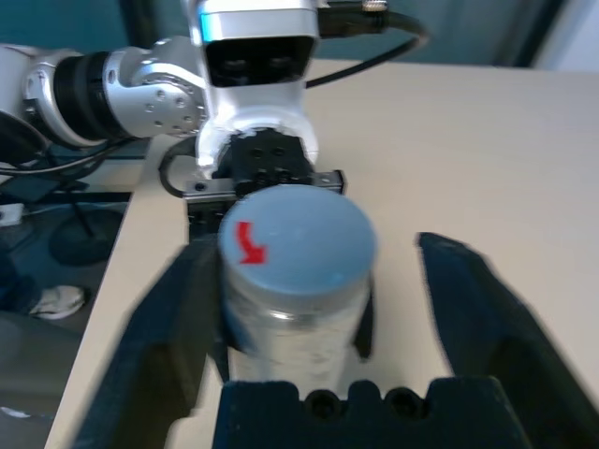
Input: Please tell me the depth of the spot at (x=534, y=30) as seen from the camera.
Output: 140.9 centimetres
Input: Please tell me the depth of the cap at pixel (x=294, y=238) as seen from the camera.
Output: 11.4 centimetres
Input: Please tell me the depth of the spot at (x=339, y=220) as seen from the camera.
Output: 12.1 centimetres
